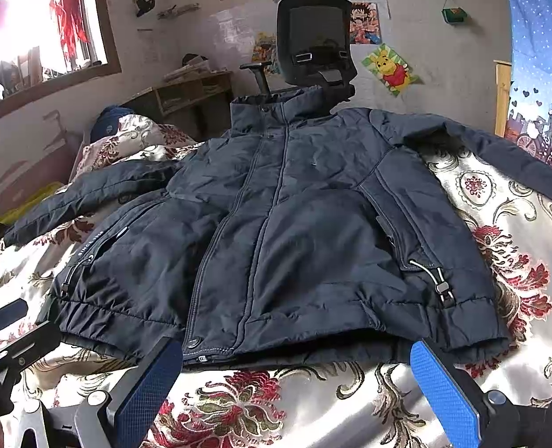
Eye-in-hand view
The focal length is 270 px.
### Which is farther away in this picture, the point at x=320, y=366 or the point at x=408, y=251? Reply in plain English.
Farther: the point at x=408, y=251

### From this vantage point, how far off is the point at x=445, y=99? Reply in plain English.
Close to 1680 mm.

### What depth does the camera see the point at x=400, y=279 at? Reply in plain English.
That's 204 mm.

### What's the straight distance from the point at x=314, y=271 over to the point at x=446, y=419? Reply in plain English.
roughly 180 mm

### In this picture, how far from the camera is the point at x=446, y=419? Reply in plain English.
I'd say 59 mm.

